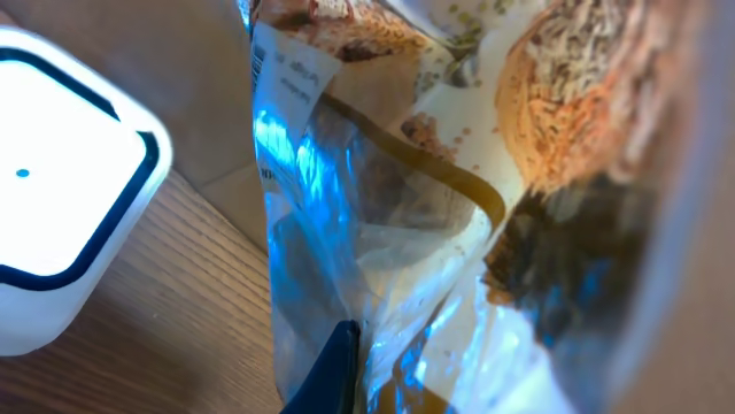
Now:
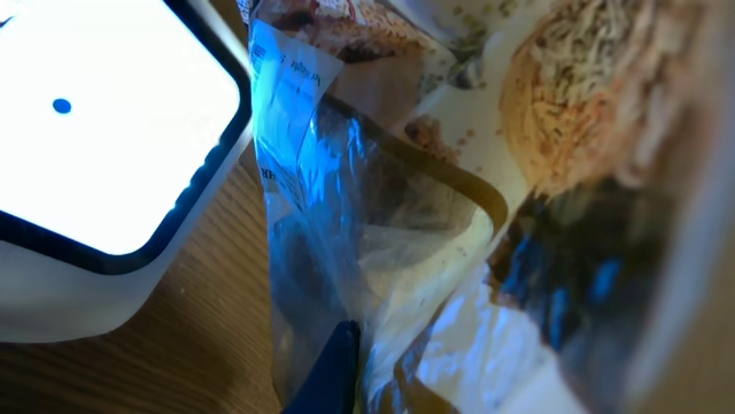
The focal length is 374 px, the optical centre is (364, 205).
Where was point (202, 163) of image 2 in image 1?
[115, 200]
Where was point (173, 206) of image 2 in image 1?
[91, 235]
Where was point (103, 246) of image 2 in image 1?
[29, 269]
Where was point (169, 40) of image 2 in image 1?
[71, 113]
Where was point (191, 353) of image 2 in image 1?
[163, 368]
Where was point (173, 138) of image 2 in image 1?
[85, 184]
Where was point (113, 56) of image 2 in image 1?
[24, 131]
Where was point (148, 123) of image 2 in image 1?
[61, 175]
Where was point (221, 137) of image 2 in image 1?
[130, 179]
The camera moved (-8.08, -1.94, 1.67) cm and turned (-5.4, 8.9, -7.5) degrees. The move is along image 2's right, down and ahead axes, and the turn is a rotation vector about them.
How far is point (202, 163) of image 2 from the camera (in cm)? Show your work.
Same point in image 1: (115, 200)
Lens distortion: small
Corrected for the turn = (115, 200) rotated by (5.4, -8.9, 7.5) degrees = (23, 120)
Shift in x = 23 − 202 = -179 px
Pixels from centre = 23 − 364 = -341 px
Depth = (focal length × move right − pixels from centre × move ahead) ÷ shift = (374 × (-8.08) − (-341) × 1.67) ÷ (-179) = (-3021.92 − (-569.47)) ÷ (-179) = -2452.45 ÷ (-179) = 13.7 cm
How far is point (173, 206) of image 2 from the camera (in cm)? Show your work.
Same point in image 1: (91, 235)
Lens distortion: small
Corrected for the turn = (91, 235) rotated by (5.4, -8.9, 7.5) degrees = (-10, 156)
Shift in x = -10 − 173 = -183 px
Pixels from centre = -10 − 364 = -374 px
Depth = (focal length × move right − pixels from centre × move ahead) ÷ shift = (374 × (-8.08) − (-374) × 1.67) ÷ (-183) = (-3021.92 − (-624.58)) ÷ (-183) = -2397.34 ÷ (-183) = 13.1 cm
